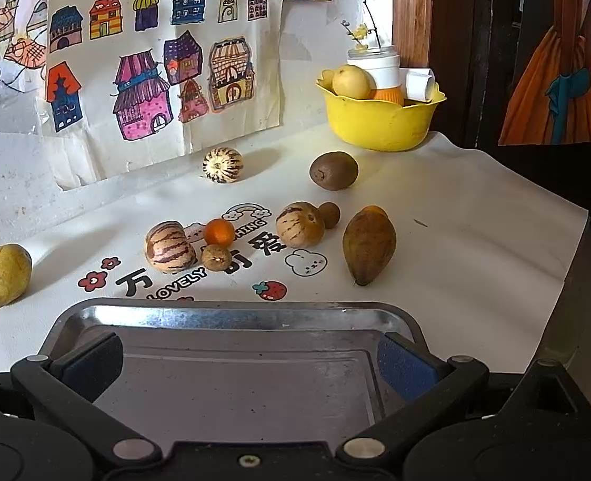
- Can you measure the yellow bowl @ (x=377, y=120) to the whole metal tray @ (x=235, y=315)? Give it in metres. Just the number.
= 0.373
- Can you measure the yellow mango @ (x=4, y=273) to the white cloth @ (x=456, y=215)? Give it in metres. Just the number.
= 0.518
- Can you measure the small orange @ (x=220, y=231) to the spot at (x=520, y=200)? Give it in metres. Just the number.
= 0.430
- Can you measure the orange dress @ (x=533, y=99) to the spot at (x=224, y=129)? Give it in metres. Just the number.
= 0.821
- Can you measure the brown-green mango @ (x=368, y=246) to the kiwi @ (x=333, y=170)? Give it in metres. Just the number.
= 0.161
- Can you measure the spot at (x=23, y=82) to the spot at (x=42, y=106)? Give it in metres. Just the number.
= 0.039
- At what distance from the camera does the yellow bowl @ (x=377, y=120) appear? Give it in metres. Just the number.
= 0.553
